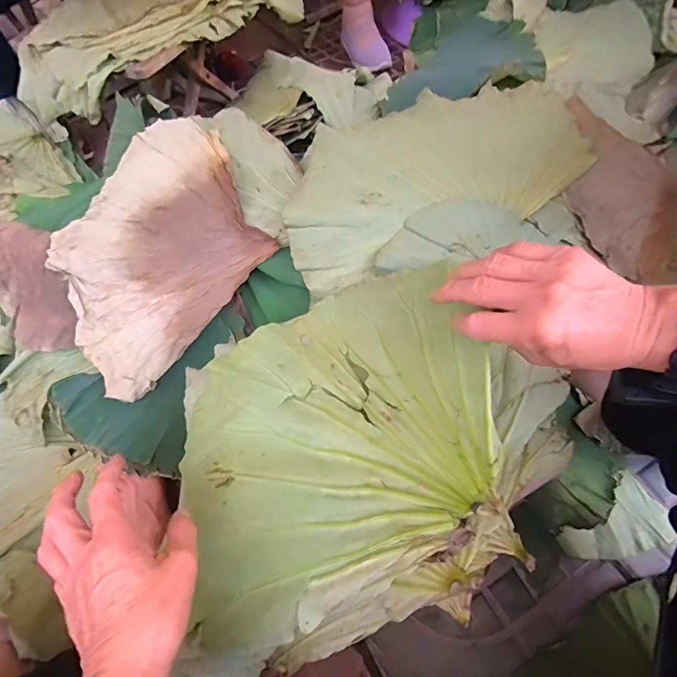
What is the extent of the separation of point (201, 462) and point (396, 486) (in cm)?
19.1

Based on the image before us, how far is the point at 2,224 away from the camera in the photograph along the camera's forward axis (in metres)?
0.655

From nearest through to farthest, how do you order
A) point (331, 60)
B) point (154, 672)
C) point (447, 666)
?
point (154, 672), point (447, 666), point (331, 60)

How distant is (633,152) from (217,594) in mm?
918

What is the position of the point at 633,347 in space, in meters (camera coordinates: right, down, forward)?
(0.191, 0.006, 0.271)

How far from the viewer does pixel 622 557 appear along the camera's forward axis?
0.513 metres

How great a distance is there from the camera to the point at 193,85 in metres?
1.060

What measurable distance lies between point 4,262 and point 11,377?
185 millimetres

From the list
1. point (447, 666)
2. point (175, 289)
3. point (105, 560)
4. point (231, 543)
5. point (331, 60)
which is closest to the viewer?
point (105, 560)

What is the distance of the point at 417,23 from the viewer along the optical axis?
1.216 meters

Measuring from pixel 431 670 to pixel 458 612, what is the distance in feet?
0.717

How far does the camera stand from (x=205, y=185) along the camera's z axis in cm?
66.7

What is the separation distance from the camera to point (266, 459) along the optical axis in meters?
0.374

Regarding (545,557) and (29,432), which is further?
(29,432)

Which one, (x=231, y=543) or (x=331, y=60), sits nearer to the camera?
(x=231, y=543)

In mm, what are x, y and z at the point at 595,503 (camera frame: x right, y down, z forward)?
(331, 212, 537)

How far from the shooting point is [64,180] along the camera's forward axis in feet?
3.099

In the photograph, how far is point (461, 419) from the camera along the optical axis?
324 millimetres

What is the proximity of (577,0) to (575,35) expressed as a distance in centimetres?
38.4

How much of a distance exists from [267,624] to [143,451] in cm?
30.3

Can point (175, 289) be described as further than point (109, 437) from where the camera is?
Yes

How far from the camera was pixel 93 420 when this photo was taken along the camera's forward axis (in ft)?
1.879

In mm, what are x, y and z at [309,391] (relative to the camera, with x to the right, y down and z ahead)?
(-28, 51, 401)
